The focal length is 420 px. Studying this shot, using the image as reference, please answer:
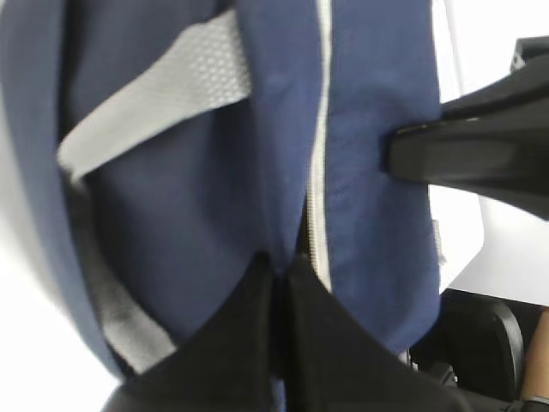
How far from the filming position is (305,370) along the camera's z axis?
66mm

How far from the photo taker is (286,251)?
11.2 centimetres

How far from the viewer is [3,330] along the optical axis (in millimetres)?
283

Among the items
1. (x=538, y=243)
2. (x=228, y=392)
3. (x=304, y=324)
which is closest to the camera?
(x=228, y=392)

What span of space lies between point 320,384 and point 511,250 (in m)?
0.831

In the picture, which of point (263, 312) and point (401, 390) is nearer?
point (401, 390)

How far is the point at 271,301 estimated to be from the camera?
0.096 m

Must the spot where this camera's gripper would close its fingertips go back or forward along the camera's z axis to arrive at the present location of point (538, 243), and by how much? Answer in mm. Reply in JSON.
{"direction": "forward", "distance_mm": 612}

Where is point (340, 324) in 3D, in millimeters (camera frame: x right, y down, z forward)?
(13, 25, 82)

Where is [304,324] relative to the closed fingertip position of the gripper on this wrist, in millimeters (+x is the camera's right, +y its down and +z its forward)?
(3, -6, -39)

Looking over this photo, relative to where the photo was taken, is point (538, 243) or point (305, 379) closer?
point (305, 379)

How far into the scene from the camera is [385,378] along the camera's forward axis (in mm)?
62

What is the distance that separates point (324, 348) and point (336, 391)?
0.048 ft

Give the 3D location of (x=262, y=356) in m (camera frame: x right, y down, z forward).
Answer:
(-0.002, 0.027, 0.069)

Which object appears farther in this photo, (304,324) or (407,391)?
(304,324)

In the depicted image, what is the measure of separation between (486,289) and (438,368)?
24.8 cm

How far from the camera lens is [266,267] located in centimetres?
10.7

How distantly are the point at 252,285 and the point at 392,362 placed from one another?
37mm

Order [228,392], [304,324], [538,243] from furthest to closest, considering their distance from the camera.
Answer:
[538,243], [304,324], [228,392]

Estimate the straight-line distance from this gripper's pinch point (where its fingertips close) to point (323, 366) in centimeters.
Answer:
5.5

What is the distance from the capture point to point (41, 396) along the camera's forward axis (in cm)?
30.0

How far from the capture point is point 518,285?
801 millimetres

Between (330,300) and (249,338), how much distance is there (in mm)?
24

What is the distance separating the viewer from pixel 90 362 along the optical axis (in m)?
0.321

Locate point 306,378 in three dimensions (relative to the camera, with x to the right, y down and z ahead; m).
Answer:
(0.005, 0.028, 0.064)
